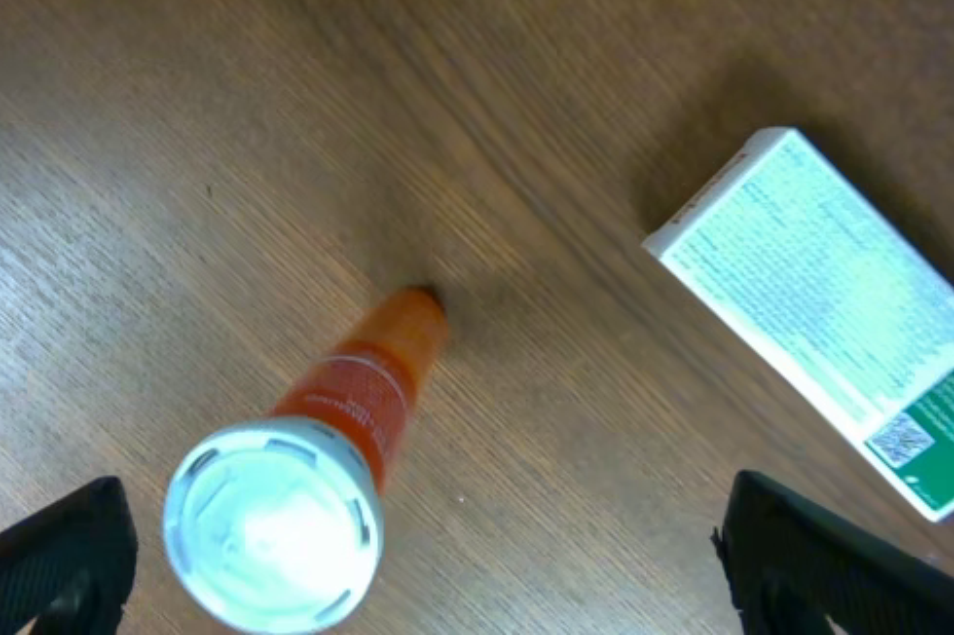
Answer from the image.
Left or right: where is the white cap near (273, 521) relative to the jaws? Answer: I'm going with left.
